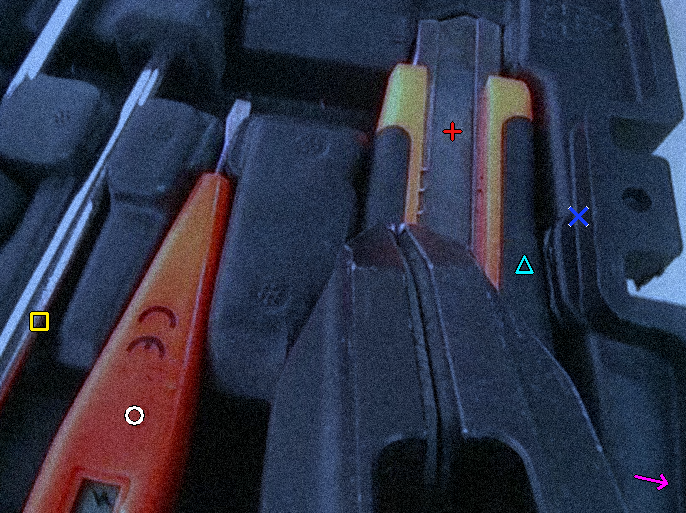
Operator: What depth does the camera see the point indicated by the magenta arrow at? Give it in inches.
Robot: 3.5 in.
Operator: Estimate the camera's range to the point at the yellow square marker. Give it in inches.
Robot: 4.0 in.
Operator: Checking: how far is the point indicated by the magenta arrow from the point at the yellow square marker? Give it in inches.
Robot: 3.6 in.
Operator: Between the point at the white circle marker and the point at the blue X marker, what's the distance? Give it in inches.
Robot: 2.9 in.
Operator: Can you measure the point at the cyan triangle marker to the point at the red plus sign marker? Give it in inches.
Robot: 1.2 in.
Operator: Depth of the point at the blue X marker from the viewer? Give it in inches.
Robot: 4.1 in.
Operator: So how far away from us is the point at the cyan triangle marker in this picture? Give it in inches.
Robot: 4.2 in.
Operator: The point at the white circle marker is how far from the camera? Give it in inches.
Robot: 3.6 in.
